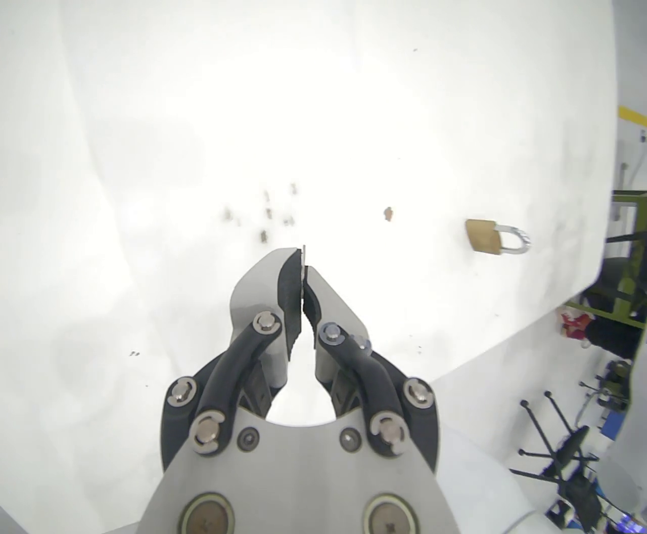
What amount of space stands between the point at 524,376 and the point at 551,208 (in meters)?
2.279

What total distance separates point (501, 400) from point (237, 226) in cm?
251.0

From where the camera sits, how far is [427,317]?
0.298 metres

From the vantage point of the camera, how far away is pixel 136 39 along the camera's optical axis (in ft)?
0.453

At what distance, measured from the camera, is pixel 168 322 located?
18.6 cm

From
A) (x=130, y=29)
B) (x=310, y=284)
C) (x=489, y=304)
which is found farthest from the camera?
(x=489, y=304)

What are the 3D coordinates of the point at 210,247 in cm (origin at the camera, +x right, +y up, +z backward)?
(-7.4, 1.7, -18.5)

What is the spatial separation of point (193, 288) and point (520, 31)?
46.3 centimetres

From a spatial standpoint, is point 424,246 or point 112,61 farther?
point 424,246

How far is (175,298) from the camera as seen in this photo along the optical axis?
0.602 ft

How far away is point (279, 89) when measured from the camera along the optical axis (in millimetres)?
177

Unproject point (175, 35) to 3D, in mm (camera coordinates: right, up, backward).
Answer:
(-86, 153, -145)

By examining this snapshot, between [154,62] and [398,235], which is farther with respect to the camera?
[398,235]

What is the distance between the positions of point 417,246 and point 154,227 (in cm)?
25.0

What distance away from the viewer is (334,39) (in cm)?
18.3

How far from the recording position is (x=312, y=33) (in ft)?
0.576

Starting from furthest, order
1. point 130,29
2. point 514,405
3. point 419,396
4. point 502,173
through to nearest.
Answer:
point 514,405
point 502,173
point 130,29
point 419,396

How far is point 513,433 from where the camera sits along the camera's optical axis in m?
2.086

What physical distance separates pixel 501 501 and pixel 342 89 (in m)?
0.483

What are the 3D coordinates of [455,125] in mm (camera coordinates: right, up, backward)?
(158, 153, -247)

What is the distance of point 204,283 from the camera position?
7.44 inches

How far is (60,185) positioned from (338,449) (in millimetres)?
208
